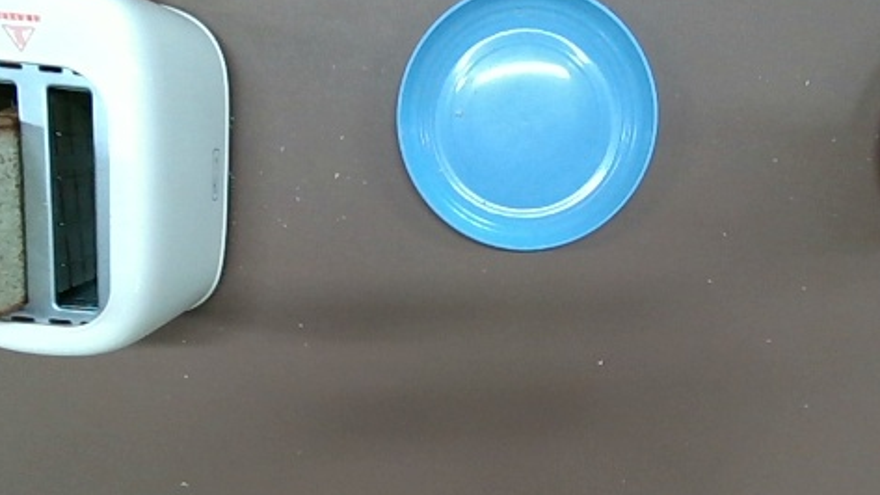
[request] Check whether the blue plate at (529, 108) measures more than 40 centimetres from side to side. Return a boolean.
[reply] False
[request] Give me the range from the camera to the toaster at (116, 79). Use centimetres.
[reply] 40.1 centimetres
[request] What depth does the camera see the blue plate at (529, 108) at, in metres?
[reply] 0.562 metres
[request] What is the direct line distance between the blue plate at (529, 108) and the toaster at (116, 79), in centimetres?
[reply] 29.3 centimetres
